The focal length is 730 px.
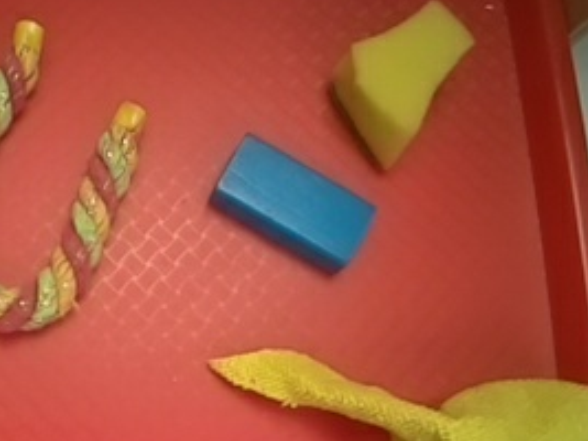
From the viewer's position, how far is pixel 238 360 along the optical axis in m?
0.280

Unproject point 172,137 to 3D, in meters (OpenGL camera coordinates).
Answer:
(-0.048, 0.035, -0.303)

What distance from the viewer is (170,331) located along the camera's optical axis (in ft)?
0.923

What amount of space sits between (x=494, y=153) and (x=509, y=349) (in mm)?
82

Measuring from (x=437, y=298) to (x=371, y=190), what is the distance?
0.167ft

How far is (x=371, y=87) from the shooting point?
305 millimetres

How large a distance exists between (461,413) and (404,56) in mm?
140

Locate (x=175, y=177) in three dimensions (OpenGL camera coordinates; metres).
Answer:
(-0.047, 0.018, -0.299)

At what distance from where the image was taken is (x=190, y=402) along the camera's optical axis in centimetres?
27.6

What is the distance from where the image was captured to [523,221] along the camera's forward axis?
0.332 metres

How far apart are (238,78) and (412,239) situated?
9.7 centimetres

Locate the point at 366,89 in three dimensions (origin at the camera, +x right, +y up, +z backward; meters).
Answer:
(0.027, 0.050, -0.304)

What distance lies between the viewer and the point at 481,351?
12.26 inches

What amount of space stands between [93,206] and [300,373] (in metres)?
0.102

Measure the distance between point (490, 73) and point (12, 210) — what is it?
8.30 inches

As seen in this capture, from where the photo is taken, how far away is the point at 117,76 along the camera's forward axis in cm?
30.6

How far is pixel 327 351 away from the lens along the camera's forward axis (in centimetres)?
29.4

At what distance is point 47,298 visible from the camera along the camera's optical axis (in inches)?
10.43
